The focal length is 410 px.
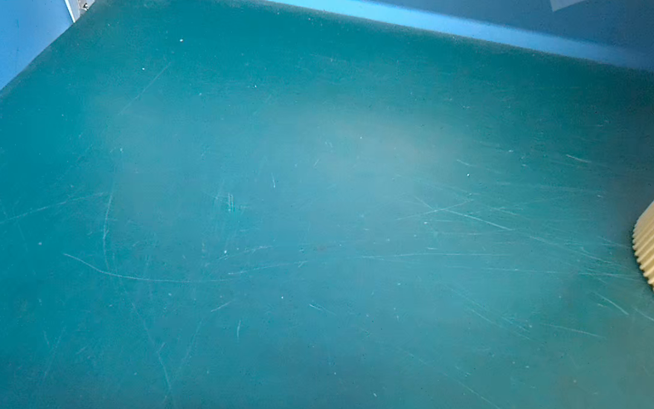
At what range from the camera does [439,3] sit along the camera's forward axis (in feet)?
1.194

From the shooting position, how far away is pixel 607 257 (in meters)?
0.231

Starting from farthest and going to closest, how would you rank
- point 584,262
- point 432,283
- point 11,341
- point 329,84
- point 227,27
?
point 227,27 → point 329,84 → point 584,262 → point 432,283 → point 11,341

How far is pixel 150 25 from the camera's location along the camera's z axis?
0.329m

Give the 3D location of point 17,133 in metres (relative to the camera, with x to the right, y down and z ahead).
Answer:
(-0.179, -0.037, 0.236)

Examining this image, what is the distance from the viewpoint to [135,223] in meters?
0.204

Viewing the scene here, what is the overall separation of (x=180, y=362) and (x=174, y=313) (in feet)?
0.072

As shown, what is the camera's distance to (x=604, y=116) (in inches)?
12.78

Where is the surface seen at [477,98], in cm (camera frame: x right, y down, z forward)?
(11.0, -6.9, 31.9)

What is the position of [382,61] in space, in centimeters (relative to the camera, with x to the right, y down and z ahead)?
(4.2, -9.9, 33.7)

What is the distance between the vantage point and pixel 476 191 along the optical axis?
0.253m

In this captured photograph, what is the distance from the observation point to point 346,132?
0.274m

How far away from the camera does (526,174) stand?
26.9 cm

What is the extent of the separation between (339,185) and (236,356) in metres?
0.113

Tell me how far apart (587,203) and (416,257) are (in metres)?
0.124

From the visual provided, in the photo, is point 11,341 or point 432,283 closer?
point 11,341

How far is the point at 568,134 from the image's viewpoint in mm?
303

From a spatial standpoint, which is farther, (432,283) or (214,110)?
(214,110)

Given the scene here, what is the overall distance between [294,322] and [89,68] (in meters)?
0.224

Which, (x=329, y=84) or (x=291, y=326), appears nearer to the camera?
(x=291, y=326)

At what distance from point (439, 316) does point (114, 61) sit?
10.48 inches

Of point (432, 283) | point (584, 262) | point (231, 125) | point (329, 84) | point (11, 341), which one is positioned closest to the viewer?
point (11, 341)

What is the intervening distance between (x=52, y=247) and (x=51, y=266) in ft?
0.034
